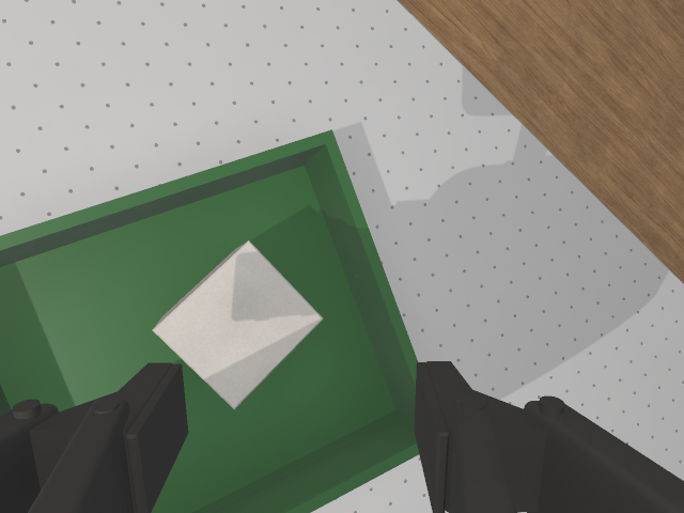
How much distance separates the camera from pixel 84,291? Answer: 10.2 in.
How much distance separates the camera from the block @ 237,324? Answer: 8.2 in.
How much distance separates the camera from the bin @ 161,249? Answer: 10.6 in.
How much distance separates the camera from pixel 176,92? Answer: 11.0 in.
